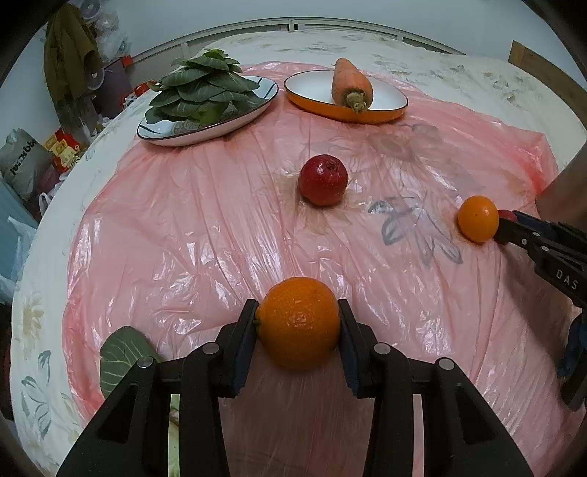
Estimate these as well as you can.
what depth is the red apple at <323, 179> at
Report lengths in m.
0.137 m
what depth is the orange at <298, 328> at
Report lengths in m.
0.089 m
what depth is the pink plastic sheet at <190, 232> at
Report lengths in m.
0.136 m
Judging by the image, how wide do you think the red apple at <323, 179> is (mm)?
32 mm
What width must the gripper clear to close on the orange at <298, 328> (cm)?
3.7 cm
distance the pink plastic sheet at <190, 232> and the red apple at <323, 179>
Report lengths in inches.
3.6 in
